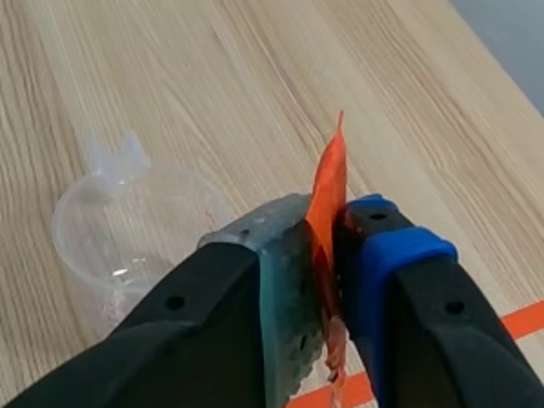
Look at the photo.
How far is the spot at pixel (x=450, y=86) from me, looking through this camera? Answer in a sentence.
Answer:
The camera is separated from the spot at pixel (x=450, y=86) by 649 millimeters.
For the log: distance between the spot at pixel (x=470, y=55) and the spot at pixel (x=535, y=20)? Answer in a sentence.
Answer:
Going straight from the spot at pixel (x=470, y=55) to the spot at pixel (x=535, y=20) covers 356 millimeters.
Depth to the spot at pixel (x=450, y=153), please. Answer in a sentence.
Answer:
Relative to the camera, the spot at pixel (x=450, y=153) sits at a depth of 595 millimeters.
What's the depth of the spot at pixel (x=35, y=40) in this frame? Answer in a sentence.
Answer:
The camera sees the spot at pixel (x=35, y=40) at a depth of 617 millimeters.
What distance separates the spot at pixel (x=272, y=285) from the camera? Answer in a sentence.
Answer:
The spot at pixel (x=272, y=285) has a depth from the camera of 108 millimeters.
